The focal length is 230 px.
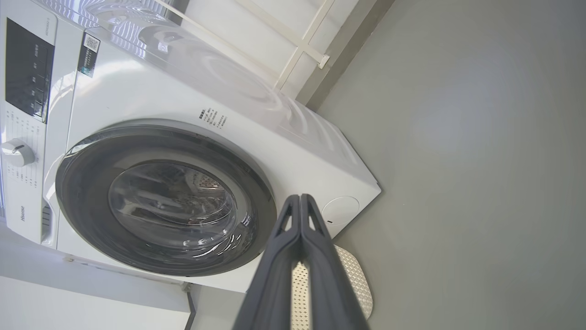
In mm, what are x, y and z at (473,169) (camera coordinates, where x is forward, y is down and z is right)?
(431, 10, 351)

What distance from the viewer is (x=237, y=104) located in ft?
1.366

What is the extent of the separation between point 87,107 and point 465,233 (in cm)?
67.4

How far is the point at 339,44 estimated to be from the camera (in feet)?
3.541

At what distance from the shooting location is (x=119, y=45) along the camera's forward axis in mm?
318

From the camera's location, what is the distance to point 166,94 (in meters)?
0.358

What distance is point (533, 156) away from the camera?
0.355m

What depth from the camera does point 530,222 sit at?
0.329 metres

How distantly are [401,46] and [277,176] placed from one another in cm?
67.6

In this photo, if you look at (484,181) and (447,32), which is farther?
(447,32)

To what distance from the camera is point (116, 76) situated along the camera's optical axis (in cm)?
33.2

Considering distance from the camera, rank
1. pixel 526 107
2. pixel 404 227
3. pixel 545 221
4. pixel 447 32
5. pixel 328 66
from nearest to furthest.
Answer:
pixel 545 221
pixel 526 107
pixel 404 227
pixel 447 32
pixel 328 66

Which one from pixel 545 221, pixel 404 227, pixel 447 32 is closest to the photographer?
pixel 545 221

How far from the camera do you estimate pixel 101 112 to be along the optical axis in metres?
0.354

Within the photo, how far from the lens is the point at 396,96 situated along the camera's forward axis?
70.8 cm

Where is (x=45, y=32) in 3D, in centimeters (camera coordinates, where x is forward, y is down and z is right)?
(29.1, -18.4, -34.3)

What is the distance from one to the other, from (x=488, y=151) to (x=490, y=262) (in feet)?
0.662

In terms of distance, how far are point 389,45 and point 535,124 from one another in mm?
626

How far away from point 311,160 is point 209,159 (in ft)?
0.653

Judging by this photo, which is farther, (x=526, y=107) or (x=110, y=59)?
(x=526, y=107)

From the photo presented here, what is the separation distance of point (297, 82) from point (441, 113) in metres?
0.821

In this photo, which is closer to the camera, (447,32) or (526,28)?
(526,28)

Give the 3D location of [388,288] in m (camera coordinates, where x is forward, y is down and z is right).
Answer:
(0.487, 0.271, 0.210)
